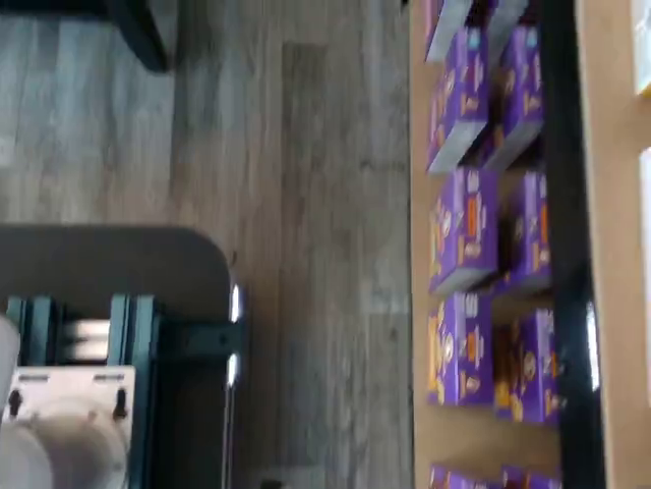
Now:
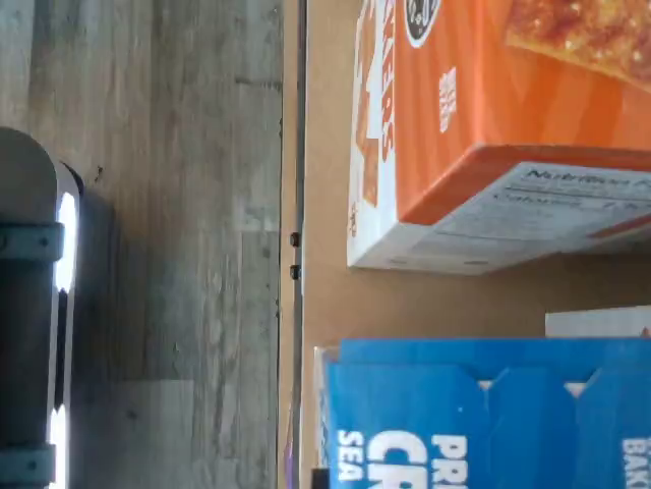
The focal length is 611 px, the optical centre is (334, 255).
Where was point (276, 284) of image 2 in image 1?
[405, 369]
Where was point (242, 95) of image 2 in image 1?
[367, 178]
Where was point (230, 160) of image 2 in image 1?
[357, 243]
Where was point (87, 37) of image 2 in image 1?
[223, 129]
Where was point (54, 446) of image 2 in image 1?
out of view
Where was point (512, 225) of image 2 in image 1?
out of view
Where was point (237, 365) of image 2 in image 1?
[368, 452]
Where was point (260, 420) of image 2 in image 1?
out of view
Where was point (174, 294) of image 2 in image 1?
[305, 378]
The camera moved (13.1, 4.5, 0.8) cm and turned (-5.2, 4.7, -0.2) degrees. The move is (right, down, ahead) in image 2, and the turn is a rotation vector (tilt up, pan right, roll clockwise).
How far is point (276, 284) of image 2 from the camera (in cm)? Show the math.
In image 1: (405, 369)
Lens distortion: small
With the camera's turn undone = (405, 369) rotated by (5.2, -4.7, 0.2) degrees = (354, 312)
Parallax in x = 354 − 276 = 78 px
Pixels from centre = 354 − 334 = 20 px
Depth = (focal length × move right − pixels from centre × move ahead) ÷ parallax = (611 × 13.1 − 20 × 0.8) ÷ 78 = (8004.1 − 16) ÷ 78 = 7988.1 ÷ 78 = 102.4 cm
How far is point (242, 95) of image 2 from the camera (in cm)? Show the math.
In image 1: (367, 178)
Lens distortion: small
With the camera's turn undone = (367, 178) rotated by (5.2, -4.7, 0.2) degrees = (317, 121)
Parallax in x = 317 − 242 = 75 px
Pixels from centre = 317 − 334 = -17 px
Depth = (focal length × move right − pixels from centre × move ahead) ÷ parallax = (611 × 13.1 − (-17) × 0.8) ÷ 75 = (8004.1 − (-13.6)) ÷ 75 = 8017.7 ÷ 75 = 106.9 cm
